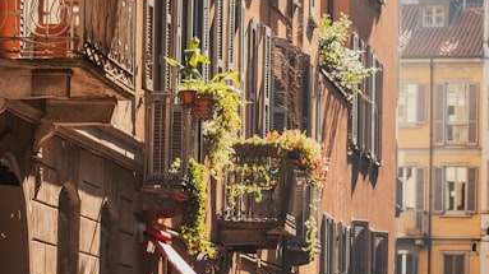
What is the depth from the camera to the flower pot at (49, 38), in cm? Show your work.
Edges: (51, 23), (51, 59)
Physical size across the line of sight ≈ 28.5 cm
Apparent size = 59 - 23 = 36 px
Focal length ≈ 2100 px
Depth = focal length × physical size / apparent size = 2100 × 28.5 / 36 = 1662.5 cm
